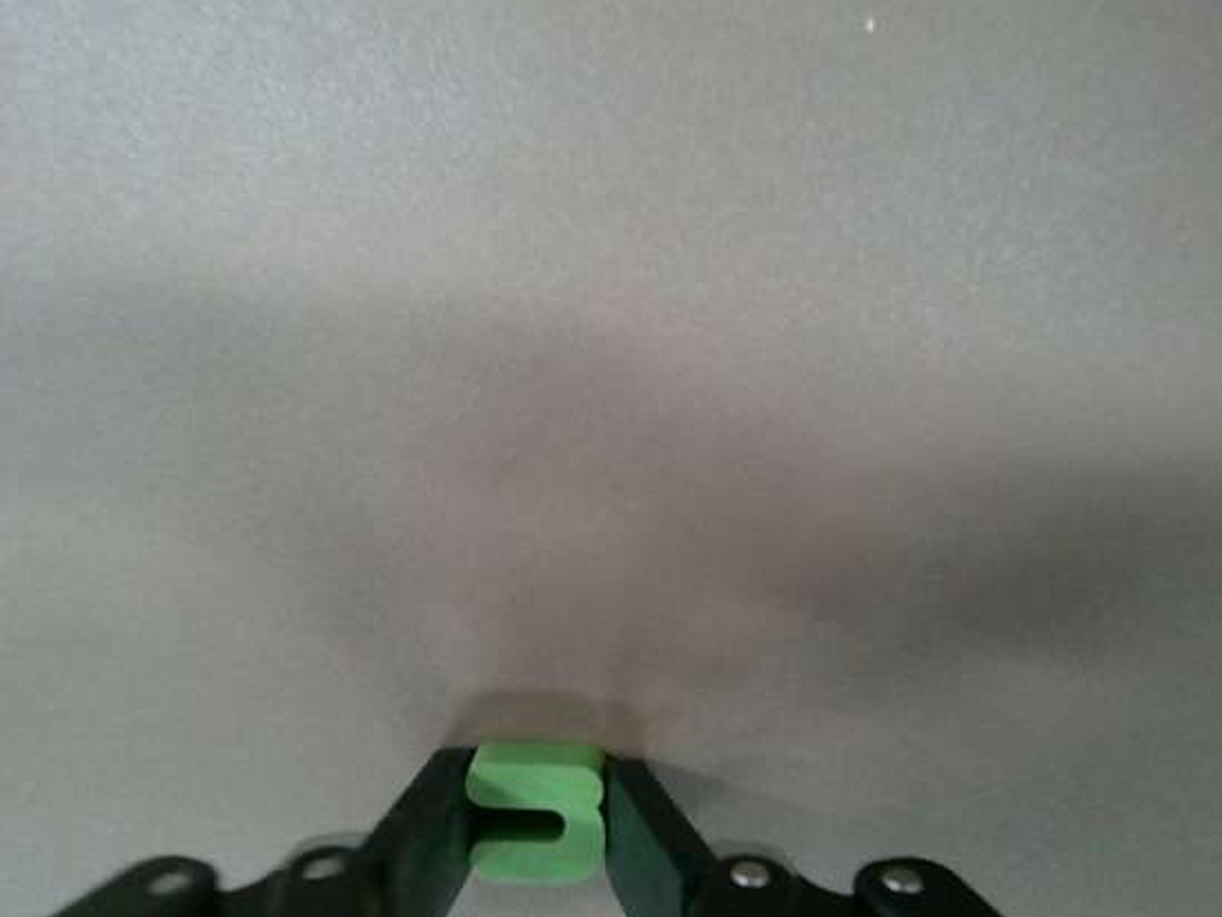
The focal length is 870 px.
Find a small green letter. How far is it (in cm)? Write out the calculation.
Location: (535, 791)
Edge pixels: (535, 744), (535, 882)
Span in the image = 882 − 744 = 138 px
Actual span ≈ 2.4 cm
Depth = focal length × actual span / span in the image = 870 × 2.4 / 138 = 15.1 cm
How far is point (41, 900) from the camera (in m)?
0.167
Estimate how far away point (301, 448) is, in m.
0.143
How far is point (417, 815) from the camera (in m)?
0.133
